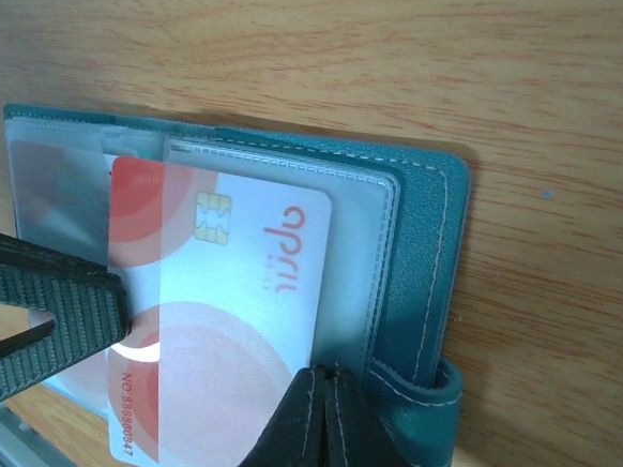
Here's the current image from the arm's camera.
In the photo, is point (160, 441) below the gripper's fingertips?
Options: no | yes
yes
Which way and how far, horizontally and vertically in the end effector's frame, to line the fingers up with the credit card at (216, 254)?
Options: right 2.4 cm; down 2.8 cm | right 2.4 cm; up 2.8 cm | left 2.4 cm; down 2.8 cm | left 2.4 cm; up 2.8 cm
left 2.4 cm; up 2.8 cm
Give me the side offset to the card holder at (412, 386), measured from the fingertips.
Right 1.7 cm.
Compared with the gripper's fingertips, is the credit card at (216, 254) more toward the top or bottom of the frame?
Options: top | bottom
top
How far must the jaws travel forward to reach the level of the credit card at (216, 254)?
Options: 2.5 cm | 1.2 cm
1.2 cm
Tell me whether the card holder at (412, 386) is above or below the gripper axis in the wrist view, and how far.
Up 1.0 cm.
